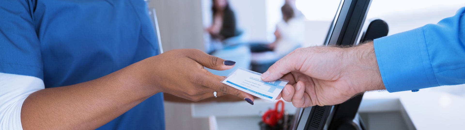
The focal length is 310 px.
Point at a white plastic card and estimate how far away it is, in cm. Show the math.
Pixel: (254, 84)
Edge pixels: (226, 76), (281, 90)
Apparent size = √((281 - 226)² + (90 - 76)²) = 57 px
Real size ≈ 8.0 cm
Depth = focal length · real size / apparent size = 310 · 8.0 / 57 = 43.5 cm
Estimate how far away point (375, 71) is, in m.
0.420
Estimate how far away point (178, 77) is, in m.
0.410
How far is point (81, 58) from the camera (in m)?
0.488
